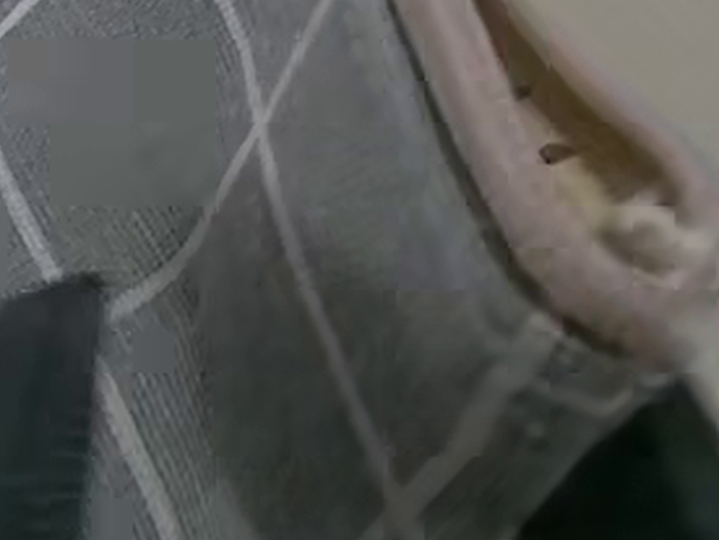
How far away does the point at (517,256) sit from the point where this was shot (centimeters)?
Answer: 6.7 centimeters
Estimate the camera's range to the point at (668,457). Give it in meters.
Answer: 0.067 meters
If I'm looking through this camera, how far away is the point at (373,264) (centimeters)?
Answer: 7.9 centimeters
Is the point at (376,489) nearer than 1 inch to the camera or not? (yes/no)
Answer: no
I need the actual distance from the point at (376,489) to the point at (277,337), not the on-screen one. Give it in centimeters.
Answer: 1.9 centimeters
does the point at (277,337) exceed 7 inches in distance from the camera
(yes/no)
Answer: no
